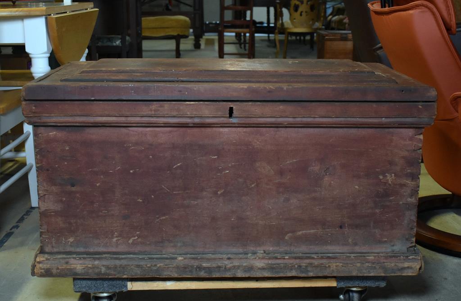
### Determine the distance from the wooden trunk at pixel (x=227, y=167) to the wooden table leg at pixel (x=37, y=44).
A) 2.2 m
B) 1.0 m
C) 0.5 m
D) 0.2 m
B

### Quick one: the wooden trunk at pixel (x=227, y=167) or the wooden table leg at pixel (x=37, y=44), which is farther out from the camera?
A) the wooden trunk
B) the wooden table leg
B

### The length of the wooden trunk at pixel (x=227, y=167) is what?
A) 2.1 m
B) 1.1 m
B

